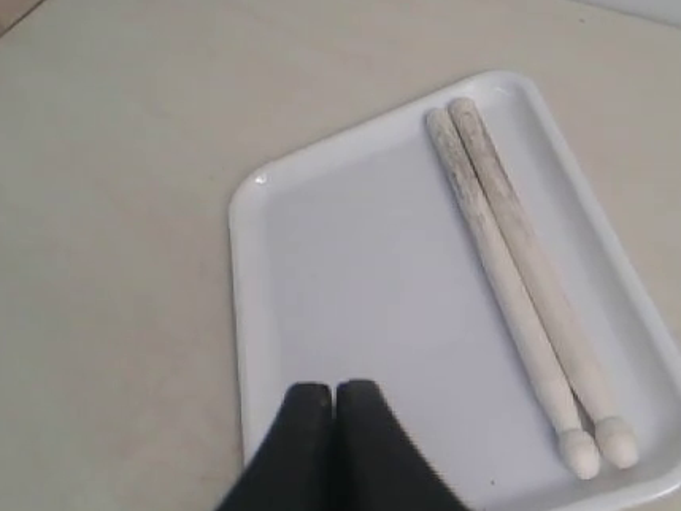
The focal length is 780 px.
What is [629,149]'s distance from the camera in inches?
16.06

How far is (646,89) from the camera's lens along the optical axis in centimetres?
42.6

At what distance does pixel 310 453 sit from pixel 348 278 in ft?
1.08

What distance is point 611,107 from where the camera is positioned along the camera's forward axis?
0.43 meters

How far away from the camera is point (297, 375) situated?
1.313ft

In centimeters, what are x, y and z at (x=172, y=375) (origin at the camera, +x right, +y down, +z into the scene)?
(-9.2, 6.6, 43.1)

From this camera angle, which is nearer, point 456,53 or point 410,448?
point 410,448

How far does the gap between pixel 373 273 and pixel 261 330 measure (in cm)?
6.8

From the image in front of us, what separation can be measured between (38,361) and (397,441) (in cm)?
43.0

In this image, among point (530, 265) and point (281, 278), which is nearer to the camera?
point (530, 265)

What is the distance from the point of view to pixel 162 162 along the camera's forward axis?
54.8 cm

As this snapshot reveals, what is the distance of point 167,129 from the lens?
57.1 cm

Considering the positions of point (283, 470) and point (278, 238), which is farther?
point (278, 238)

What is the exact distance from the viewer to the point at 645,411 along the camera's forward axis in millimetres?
329

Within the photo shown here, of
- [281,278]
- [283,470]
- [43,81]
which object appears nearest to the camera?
[283,470]

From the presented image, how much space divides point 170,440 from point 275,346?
0.07m

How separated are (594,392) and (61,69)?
550mm

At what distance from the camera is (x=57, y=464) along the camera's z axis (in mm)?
427

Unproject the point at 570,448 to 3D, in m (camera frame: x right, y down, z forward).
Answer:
(0.093, 0.078, 0.326)

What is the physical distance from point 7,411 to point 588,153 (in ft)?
1.19

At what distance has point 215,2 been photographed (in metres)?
0.65

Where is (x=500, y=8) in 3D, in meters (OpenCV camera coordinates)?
(0.103, -0.159, 0.503)

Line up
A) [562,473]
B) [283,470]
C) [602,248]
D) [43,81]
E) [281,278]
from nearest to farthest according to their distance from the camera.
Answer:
[283,470] → [562,473] → [602,248] → [281,278] → [43,81]
